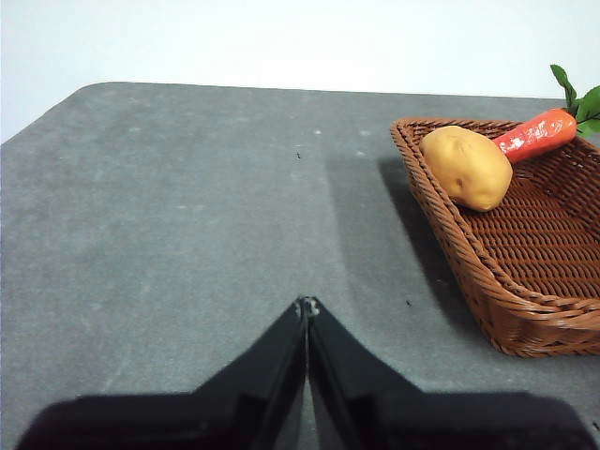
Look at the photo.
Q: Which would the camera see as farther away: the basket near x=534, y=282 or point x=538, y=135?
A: Point x=538, y=135
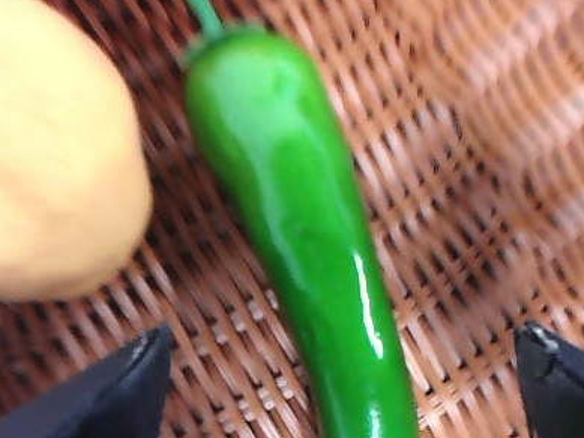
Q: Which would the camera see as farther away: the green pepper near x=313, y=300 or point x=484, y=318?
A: Point x=484, y=318
